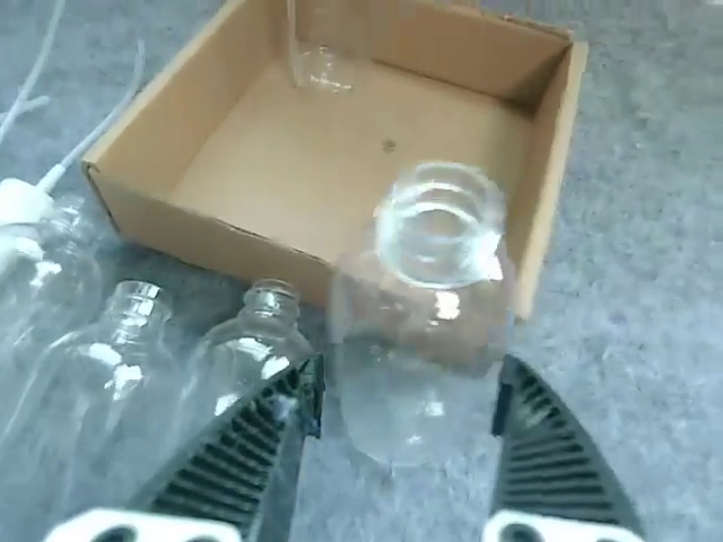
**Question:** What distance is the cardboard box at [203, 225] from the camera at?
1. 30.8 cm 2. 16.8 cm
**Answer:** 2

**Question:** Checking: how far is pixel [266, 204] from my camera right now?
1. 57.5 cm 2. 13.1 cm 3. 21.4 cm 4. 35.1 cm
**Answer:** 3

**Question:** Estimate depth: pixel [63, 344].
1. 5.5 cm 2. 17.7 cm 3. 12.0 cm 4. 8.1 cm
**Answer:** 2

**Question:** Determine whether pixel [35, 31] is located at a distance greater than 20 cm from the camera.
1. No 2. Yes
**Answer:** 2

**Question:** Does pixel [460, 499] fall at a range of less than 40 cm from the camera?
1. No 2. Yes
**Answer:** 2

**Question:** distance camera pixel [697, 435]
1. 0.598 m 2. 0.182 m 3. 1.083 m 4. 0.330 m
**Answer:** 2

